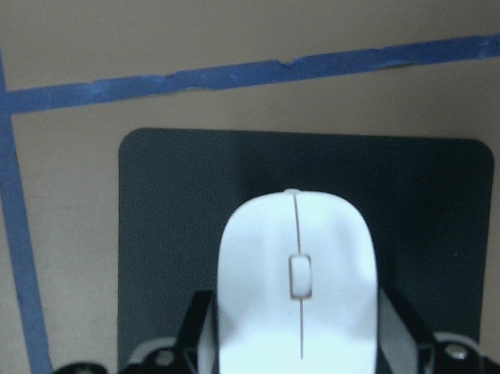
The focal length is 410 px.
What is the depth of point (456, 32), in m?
0.180
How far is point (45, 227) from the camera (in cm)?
18.1
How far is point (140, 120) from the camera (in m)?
0.178
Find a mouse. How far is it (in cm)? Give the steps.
Position in the image: (297, 278)
Opposite edges: (217, 281), (376, 281)
Size in the image = 376 − 217 = 159 px
Physical size ≈ 5.9 cm
Depth = focal length × physical size / size in the image = 410 × 5.9 / 159 = 15.2 cm
